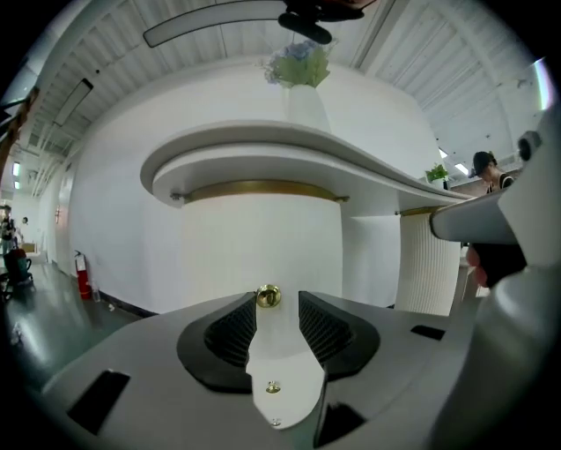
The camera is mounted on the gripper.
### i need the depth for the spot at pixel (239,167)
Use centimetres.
about 12.6 cm

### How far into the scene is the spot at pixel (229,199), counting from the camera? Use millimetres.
about 145 mm

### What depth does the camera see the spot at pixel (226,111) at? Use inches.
about 27.8 in

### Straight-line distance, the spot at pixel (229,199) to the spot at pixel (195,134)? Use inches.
about 3.0 in

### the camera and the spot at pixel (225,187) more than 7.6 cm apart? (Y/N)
Y

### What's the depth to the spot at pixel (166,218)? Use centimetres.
about 61.2 cm

